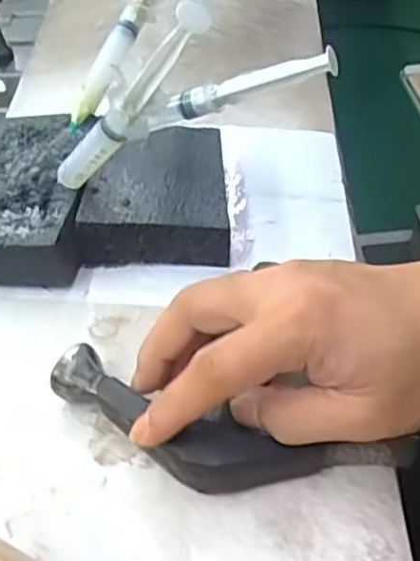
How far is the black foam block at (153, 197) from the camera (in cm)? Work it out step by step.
Edge pixels: (75, 216), (228, 215)
Actual span ≈ 9.4 cm
Span in pixels = √((228 − 75)² + (216 − 215)²) = 153 px
Focal length ≈ 670 px
Depth = focal length × actual span / span in pixels = 670 × 9.4 / 153 = 41.2 cm
